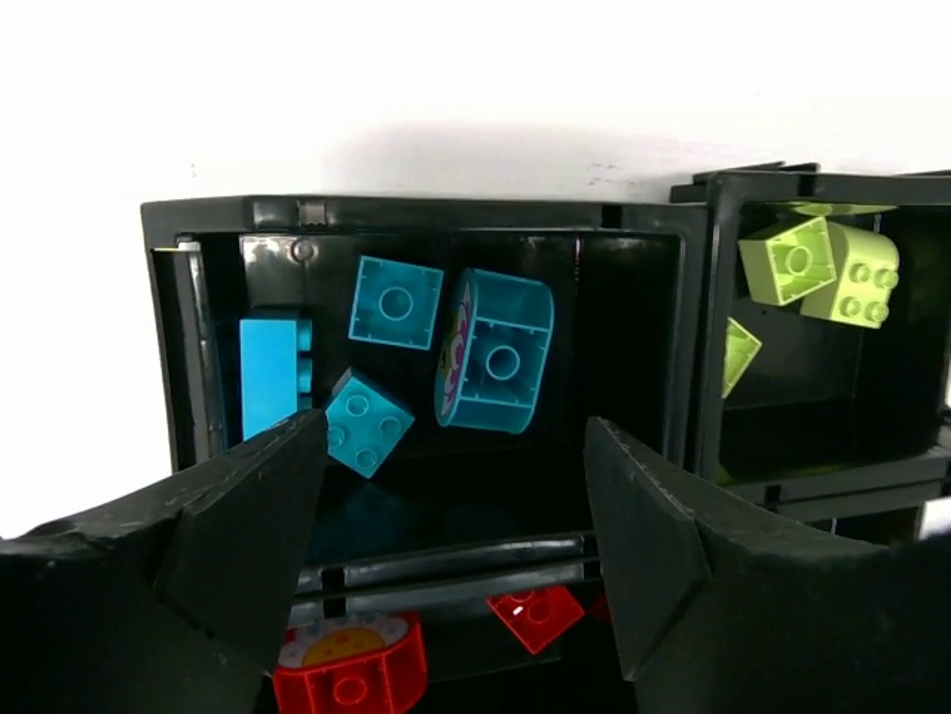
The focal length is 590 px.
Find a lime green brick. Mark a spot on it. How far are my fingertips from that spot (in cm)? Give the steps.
Where the fingertips would meet: pixel (451, 427), depth ≈ 14.9 cm
Lime green brick: pixel (788, 259), depth ≈ 26.1 cm
Forward = object depth - fingertip depth = 26.1 - 14.9 = 11.2 cm
Right of the fingertips ≈ 14.7 cm
Down from the fingertips ≈ -6.3 cm
Distance = sqrt(forward^2 + right^2 + down^2) = sqrt(11.2^2 + 14.7^2 + (-6.3)^2) = 19.5 cm
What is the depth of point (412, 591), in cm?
18.9
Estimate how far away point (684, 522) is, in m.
0.080
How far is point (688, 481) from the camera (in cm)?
9.8
